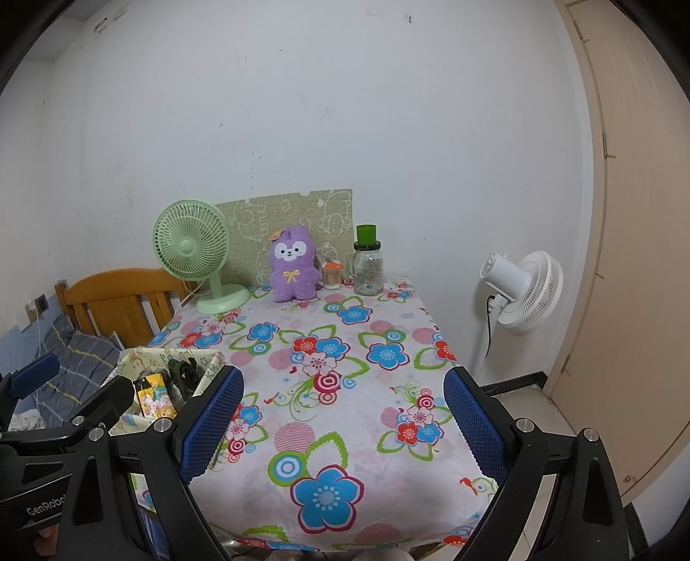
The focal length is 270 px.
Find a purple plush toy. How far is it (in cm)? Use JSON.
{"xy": [292, 264], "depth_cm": 71.2}
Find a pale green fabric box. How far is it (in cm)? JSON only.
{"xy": [130, 367], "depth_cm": 34.0}
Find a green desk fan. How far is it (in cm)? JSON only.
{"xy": [194, 250], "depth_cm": 56.9}
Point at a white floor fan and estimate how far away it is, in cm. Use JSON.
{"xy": [524, 291], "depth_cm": 67.8}
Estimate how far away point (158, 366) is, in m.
0.371
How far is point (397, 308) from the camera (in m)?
0.650
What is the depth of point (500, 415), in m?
0.072
